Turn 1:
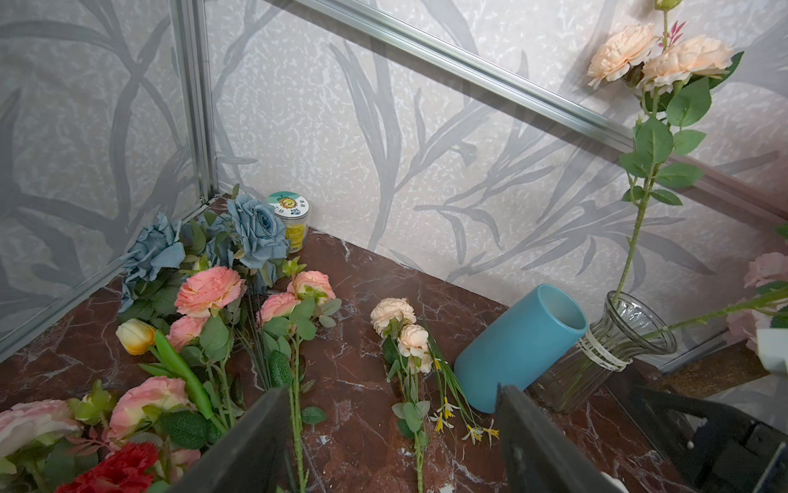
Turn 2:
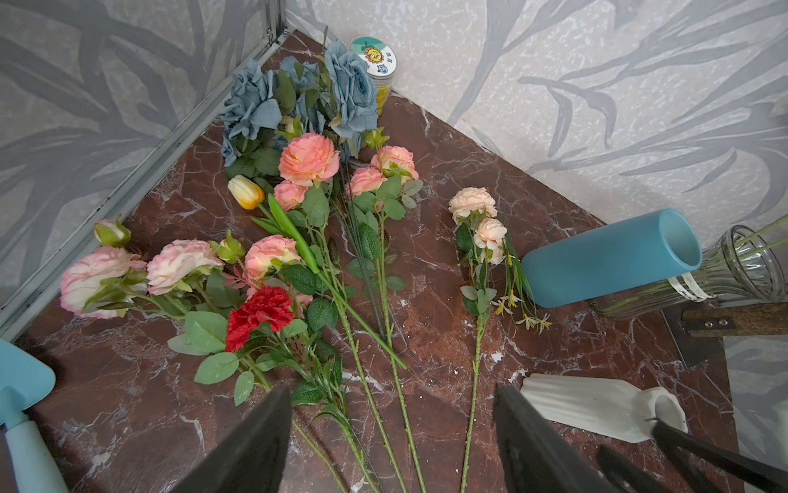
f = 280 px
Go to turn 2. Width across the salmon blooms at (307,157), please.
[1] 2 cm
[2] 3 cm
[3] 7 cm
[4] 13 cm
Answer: [3] 7 cm
